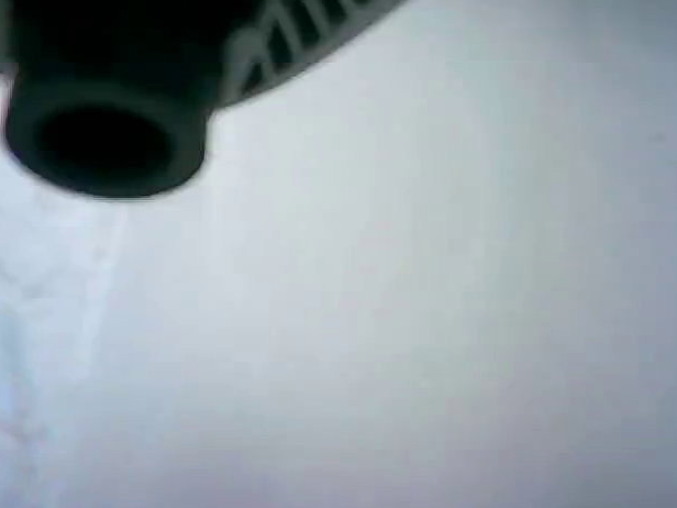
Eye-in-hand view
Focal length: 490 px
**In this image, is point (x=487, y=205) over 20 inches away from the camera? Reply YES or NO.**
NO

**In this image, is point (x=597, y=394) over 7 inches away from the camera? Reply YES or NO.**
YES

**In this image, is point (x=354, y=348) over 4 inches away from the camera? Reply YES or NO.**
YES

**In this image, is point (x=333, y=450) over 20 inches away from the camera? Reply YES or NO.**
NO

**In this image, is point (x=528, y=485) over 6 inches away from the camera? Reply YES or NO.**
YES

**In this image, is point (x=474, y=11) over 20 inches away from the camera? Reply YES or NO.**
NO

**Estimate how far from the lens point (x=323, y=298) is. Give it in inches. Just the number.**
8.9

